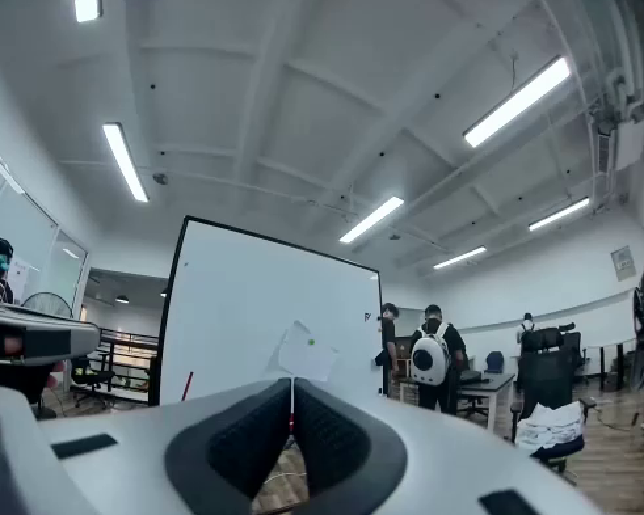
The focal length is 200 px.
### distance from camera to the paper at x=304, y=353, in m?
Close to 0.866 meters.

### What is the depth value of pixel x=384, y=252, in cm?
556.8 centimeters from the camera.

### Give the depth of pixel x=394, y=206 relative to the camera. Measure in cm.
Roughly 256.2 centimeters.

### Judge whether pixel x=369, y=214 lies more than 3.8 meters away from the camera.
No

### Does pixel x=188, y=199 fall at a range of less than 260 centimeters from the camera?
No

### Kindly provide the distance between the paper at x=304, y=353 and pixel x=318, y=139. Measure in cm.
Somewhere around 290.0 centimeters.

